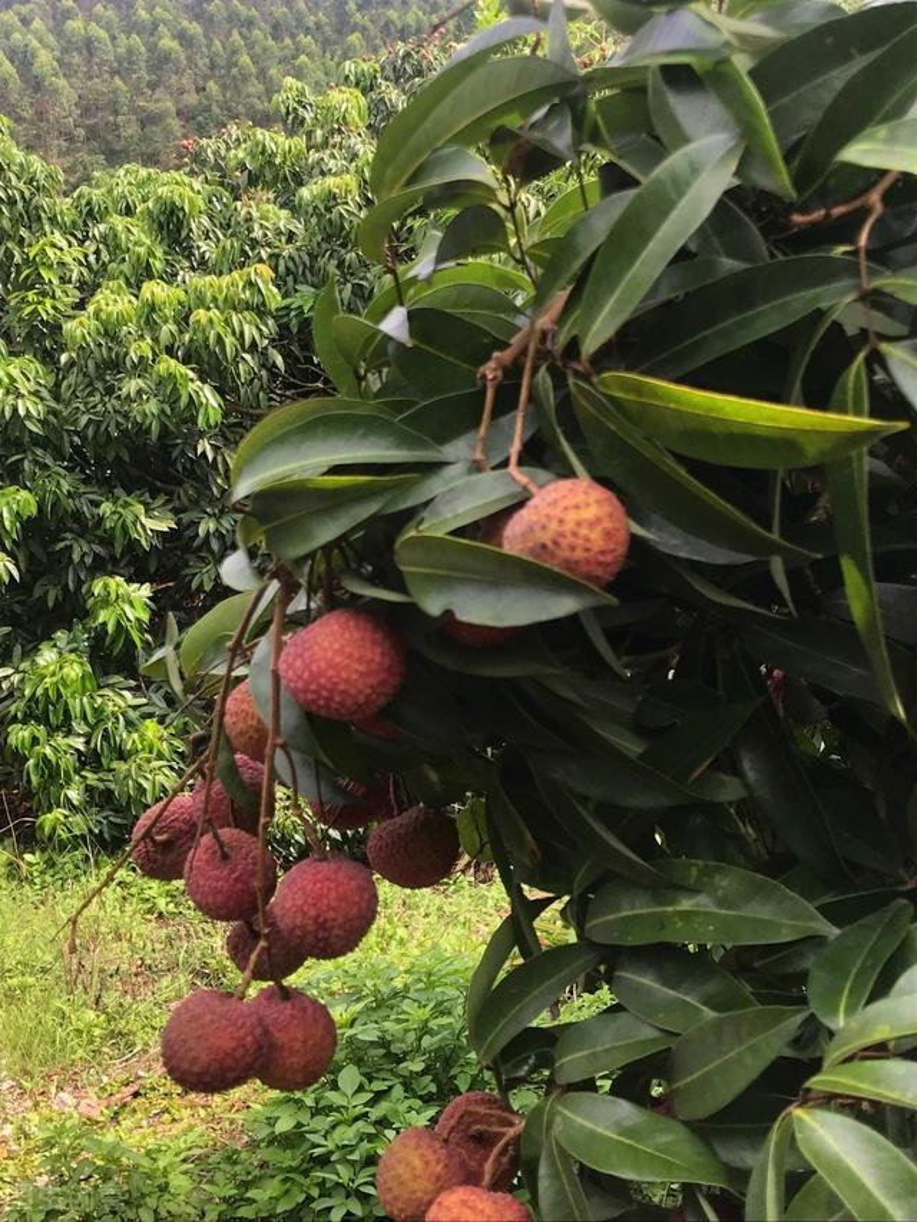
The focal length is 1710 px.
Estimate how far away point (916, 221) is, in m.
0.502
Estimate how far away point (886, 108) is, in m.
0.483
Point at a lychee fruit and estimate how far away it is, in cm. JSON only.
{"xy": [343, 665], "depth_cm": 47.7}
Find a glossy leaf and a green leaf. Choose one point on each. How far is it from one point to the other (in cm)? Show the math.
Glossy leaf: pixel (737, 424), depth ≈ 43.8 cm
Green leaf: pixel (860, 536), depth ≈ 44.7 cm
Gap across the image ≈ 4.4 cm
Depth gap = 44.7 - 43.8 = 0.9 cm
Straight-line distance = sqrt(gap across the image^2 + depth gap^2) = sqrt(4.4^2 + 0.9^2) = 4.5 cm
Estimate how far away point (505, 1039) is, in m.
0.555
